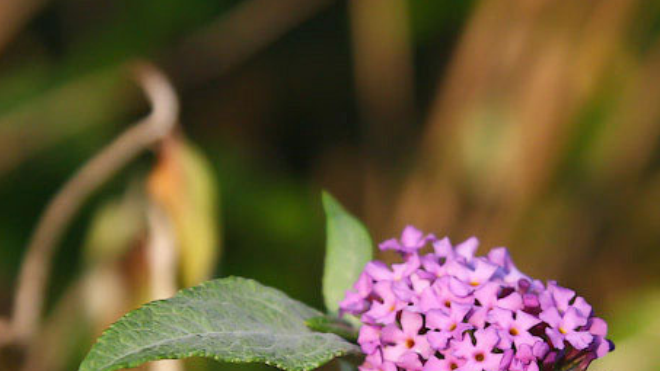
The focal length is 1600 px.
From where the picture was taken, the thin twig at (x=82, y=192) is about 35cm away.
